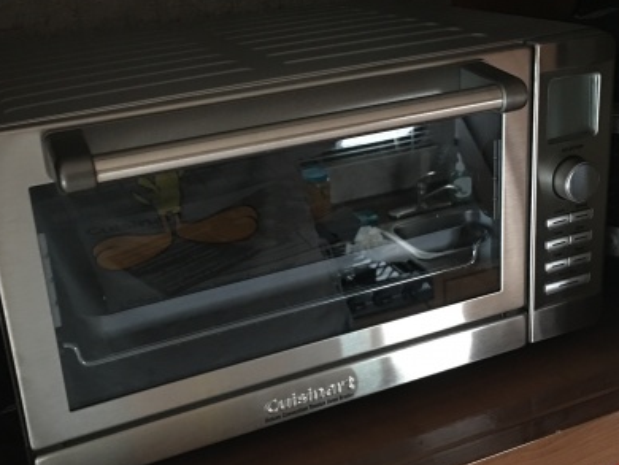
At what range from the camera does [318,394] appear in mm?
655

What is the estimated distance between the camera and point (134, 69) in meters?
0.65

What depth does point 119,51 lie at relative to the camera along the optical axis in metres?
0.72

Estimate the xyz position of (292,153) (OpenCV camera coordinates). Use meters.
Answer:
(-0.01, -0.06, 0.61)

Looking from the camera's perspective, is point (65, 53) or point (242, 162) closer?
point (242, 162)

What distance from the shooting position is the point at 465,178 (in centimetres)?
69

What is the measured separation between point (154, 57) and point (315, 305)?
0.23 metres

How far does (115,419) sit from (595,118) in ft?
1.42

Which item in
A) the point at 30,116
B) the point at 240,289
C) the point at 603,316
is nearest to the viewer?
the point at 30,116

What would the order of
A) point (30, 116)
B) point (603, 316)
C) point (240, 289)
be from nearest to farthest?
point (30, 116)
point (240, 289)
point (603, 316)

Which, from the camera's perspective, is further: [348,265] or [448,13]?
[448,13]

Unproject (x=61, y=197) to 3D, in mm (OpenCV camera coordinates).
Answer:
(-158, -22, 545)

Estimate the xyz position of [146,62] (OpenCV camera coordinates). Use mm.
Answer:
(-127, -133, 668)

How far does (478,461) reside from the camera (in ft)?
2.06

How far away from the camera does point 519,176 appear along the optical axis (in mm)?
678

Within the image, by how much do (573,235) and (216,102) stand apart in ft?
1.09

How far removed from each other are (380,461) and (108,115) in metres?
0.31

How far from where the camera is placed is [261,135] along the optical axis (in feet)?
1.82

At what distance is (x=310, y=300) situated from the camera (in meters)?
0.66

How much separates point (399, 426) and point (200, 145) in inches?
11.0

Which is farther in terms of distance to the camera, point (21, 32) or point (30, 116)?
point (21, 32)

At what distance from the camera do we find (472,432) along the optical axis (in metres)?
0.66

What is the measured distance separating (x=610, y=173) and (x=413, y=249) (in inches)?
8.2
